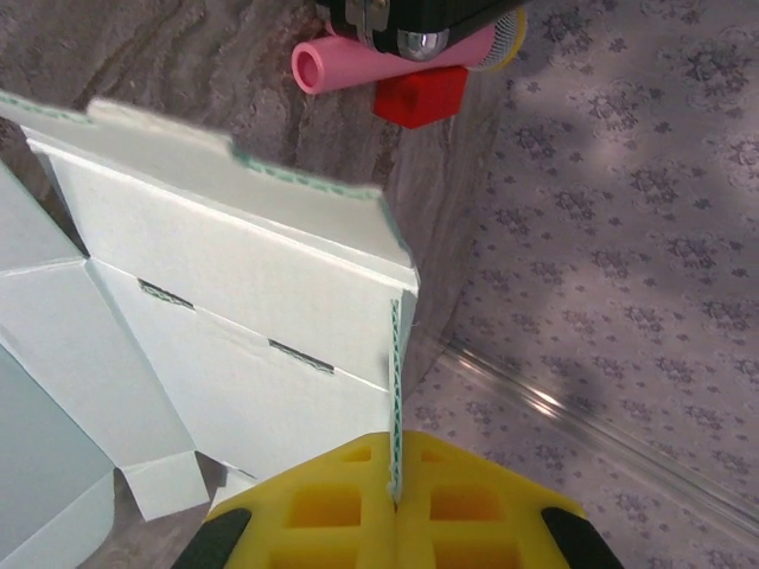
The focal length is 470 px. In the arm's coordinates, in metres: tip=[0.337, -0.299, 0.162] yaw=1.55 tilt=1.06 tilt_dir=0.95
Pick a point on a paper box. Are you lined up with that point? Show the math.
Paper box: at (230, 325)
Spot straight below the gripper: (26, 201)
Gap right in the image: about 0.011 m
Gap up in the image: about -0.027 m
Image right, in the arm's axes = (cos(yaw), sin(yaw)) = (cos(1.55), sin(1.55)) = (0.021, 1.000)
Image up, in the arm's axes = (-sin(yaw), cos(yaw)) = (-1.000, 0.021)
Move = gap right * image right + gap up * image up = 0.011 * (0.021, 1.000) + (-0.027) * (-1.000, 0.021) = (0.027, 0.010) m
New position = tip + move = (0.337, -0.299) + (0.027, 0.010) = (0.364, -0.289) m
Distance to move = sqrt(0.027^2 + 0.010^2) = 0.029 m
Lined up (within 0.02 m)? 0.029 >= 0.02, so no
